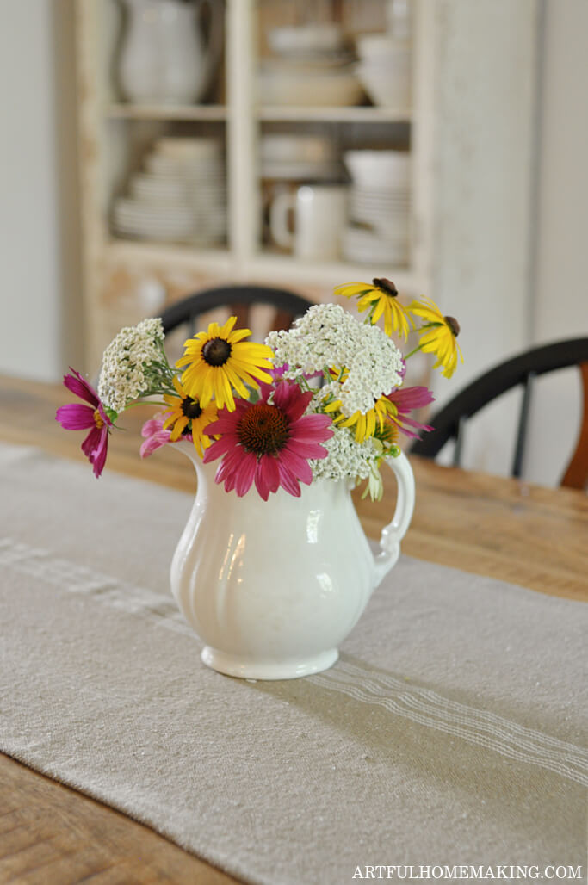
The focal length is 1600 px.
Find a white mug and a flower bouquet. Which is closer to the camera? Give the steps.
White mug: pixel (311, 220), depth ≈ 274.1 cm
Flower bouquet: pixel (275, 392), depth ≈ 138.4 cm
Depths: 138.4 < 274.1
Closer to the camera: flower bouquet
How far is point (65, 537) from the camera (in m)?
1.710
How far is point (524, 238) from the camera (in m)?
2.628
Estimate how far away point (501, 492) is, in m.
1.797
